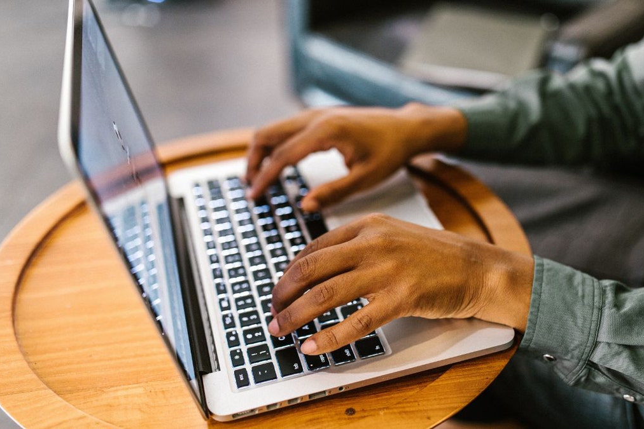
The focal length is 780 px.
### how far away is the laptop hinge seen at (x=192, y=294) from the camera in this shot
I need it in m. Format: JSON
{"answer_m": 0.761}

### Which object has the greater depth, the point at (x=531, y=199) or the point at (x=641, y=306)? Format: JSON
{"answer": "point at (x=531, y=199)"}

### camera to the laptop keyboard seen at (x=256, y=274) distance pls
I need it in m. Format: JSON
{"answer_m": 0.786}

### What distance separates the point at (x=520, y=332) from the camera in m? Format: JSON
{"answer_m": 0.739}

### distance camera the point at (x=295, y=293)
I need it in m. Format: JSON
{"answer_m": 0.698}

